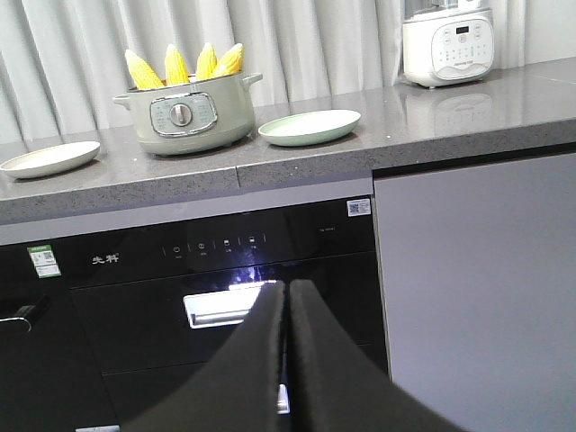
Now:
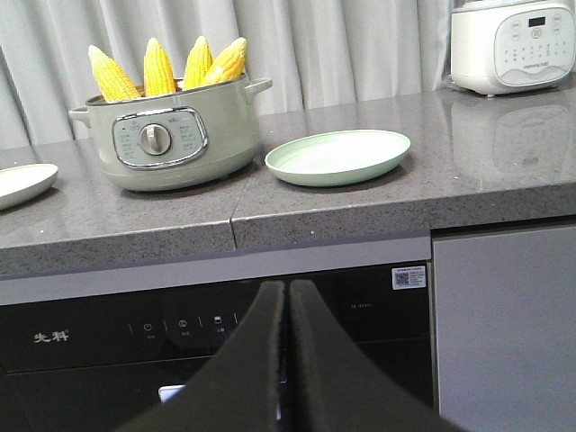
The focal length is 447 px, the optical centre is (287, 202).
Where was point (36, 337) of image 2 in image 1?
[94, 259]
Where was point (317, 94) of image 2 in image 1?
[298, 90]
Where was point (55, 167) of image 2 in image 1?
[98, 144]
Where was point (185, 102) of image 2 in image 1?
[200, 89]
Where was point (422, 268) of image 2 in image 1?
[367, 200]
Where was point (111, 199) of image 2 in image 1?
[145, 161]
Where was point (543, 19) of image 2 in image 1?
[467, 28]
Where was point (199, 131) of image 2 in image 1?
[211, 109]
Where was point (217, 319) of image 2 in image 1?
[226, 242]
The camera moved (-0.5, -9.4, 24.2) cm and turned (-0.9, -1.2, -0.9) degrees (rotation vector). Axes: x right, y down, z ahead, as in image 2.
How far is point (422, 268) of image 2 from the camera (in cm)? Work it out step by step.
Match in image 1: (367, 200)
Lens distortion: small
Corrected for the turn = (367, 200) rotated by (0.9, 1.2, 0.9) degrees = (377, 194)
Disparity in y = 194 - 268 = -74 px
Pixels from centre = 194 - 202 = -8 px
Depth = (focal length × move down - pixels from centre × move ahead) / disparity = (447 × (-9.4) - (-8) × 24.2) / (-74) = (-4201.8 - (-193.6)) / (-74) = -4008.2 / (-74) = 54.2 cm
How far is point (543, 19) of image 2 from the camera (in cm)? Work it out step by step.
Match in image 1: (467, 28)
Lens distortion: small
Corrected for the turn = (467, 28) rotated by (0.9, 1.2, 0.9) degrees = (482, 21)
Disparity in x = 482 - 543 = -61 px
Pixels from centre = 482 - 287 = 195 px
Depth = (focal length × move right - pixels from centre × move ahead) / disparity = (447 × (-0.5) - 195 × 24.2) / (-61) = (-223.5 - 4719) / (-61) = -4942.5 / (-61) = 81.0 cm
